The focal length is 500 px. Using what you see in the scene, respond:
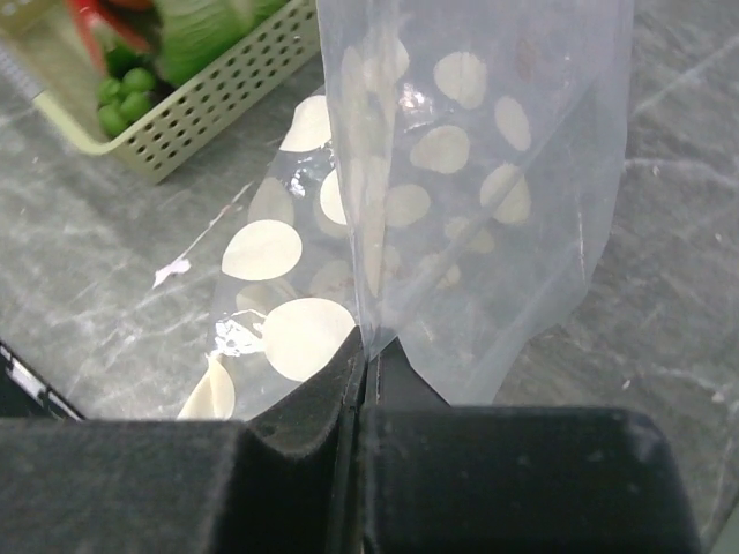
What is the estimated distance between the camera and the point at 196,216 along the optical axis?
16.26 inches

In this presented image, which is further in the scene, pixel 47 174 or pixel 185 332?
pixel 47 174

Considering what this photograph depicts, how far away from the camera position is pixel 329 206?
0.192 metres

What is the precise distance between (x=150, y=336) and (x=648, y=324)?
1.294 feet

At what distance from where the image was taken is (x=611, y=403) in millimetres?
382

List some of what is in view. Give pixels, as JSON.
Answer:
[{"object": "zip-top bag", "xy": [473, 174]}]

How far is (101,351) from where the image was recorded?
15.40 inches

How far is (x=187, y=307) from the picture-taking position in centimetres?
39.8

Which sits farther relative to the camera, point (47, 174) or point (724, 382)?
point (47, 174)

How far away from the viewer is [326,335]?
0.161 metres

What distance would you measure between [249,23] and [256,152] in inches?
4.18

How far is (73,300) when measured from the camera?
1.310 feet

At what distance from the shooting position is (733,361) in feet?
1.274

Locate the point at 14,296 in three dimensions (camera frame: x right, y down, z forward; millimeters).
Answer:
(-276, 15, 400)

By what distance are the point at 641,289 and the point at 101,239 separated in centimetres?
44.0

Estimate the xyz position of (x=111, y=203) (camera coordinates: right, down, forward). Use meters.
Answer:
(-0.209, -0.060, 0.415)

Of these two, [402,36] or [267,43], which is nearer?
[402,36]

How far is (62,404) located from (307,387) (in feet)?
1.202
